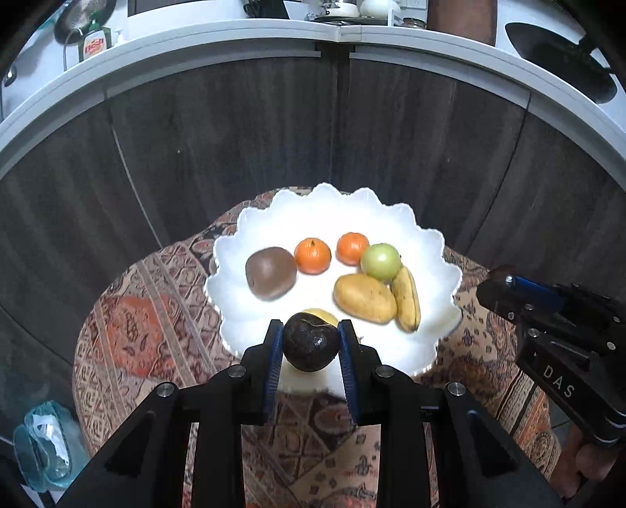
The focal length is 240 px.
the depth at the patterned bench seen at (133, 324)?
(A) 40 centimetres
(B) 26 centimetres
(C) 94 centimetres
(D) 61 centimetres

B

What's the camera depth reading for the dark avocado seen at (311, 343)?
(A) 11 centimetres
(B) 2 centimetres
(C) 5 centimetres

A

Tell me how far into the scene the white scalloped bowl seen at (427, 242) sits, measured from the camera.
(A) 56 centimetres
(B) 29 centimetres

B

